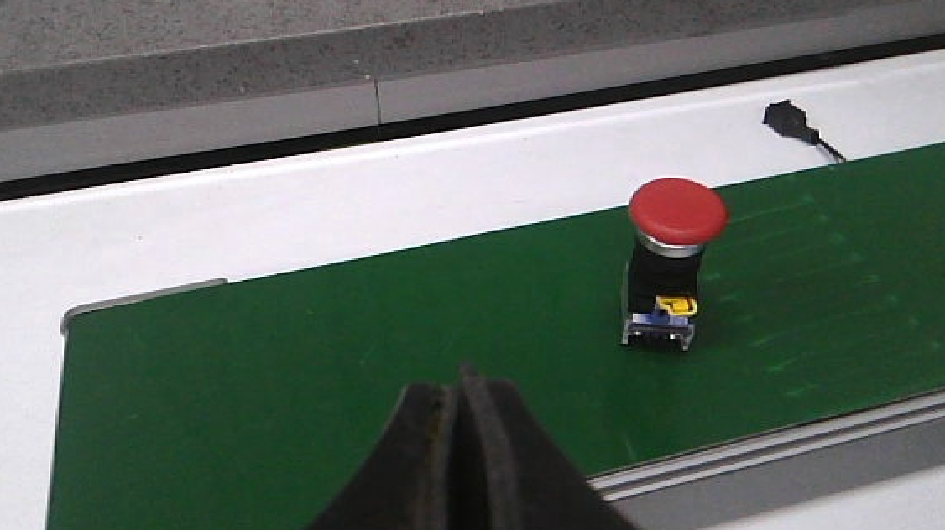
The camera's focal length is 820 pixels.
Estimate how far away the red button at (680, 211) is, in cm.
31.3
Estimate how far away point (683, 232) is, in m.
0.32
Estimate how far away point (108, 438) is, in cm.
35.2
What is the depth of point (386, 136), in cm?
60.8
